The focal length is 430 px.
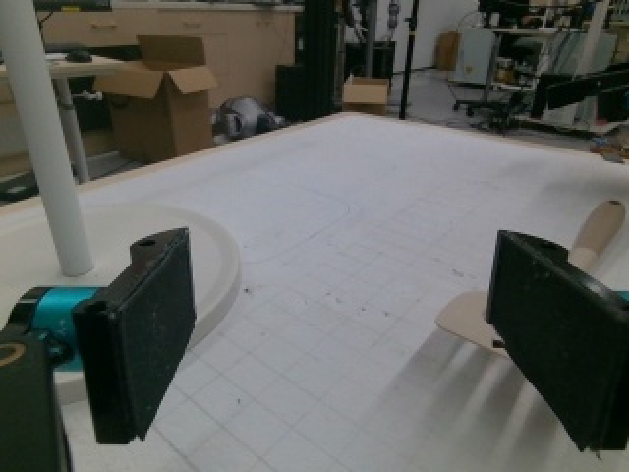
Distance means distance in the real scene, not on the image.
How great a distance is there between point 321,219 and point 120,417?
31.4 centimetres

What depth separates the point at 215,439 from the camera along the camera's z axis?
0.180m

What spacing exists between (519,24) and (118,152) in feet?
11.607

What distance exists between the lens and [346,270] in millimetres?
302

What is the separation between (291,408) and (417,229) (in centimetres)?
21.0

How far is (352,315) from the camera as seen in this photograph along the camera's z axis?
25.7 centimetres

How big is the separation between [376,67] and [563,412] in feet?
13.063

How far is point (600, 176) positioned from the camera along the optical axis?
0.498m

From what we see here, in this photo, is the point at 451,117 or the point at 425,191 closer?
the point at 425,191

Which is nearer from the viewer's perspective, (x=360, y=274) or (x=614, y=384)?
(x=614, y=384)

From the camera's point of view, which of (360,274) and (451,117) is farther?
(451,117)

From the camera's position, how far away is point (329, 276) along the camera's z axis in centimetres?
29.5

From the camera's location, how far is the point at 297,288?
281mm

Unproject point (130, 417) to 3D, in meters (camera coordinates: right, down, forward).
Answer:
(-0.029, 0.028, 0.065)

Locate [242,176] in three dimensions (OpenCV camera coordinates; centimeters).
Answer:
(-7.9, -6.5, 46.3)

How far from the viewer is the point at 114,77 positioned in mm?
2169

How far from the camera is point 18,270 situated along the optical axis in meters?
0.267

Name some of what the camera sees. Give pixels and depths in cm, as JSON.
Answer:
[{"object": "spatula", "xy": [598, 235], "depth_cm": 33.3}]
